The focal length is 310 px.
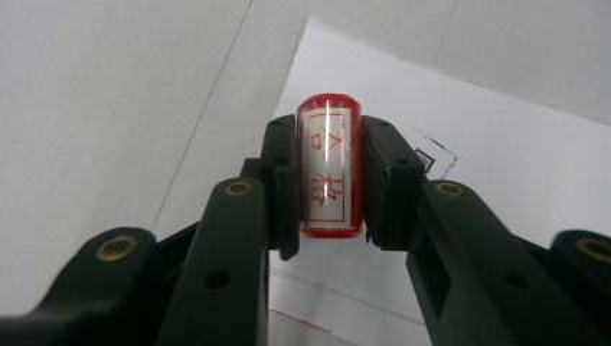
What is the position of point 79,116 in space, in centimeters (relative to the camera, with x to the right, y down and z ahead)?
(-10.5, -2.7, 14.4)

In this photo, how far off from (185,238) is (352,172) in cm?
5.4

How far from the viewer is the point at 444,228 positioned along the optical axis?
0.067 metres

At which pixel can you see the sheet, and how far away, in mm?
(496,144), 138 mm

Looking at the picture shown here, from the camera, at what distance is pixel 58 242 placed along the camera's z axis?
0.137 m

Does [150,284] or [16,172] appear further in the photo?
[16,172]

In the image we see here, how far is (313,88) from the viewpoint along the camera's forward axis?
13.8 centimetres

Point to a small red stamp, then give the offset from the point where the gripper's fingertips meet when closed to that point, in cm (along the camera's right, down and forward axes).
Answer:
(329, 173), offset (0.3, 0.5, -0.7)

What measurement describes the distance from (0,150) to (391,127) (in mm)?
172

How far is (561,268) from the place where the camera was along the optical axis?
62 mm

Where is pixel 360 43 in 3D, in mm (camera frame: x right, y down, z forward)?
(25, -59, 143)

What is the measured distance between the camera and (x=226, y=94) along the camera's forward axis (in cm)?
14.3

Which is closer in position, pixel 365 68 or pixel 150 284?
pixel 150 284

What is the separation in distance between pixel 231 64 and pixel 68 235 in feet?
0.346

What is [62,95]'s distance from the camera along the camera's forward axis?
145 mm

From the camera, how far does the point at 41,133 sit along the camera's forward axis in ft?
0.469

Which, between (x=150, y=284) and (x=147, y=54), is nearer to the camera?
(x=150, y=284)

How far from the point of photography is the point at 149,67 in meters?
0.146

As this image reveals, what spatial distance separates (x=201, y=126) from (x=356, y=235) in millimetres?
86
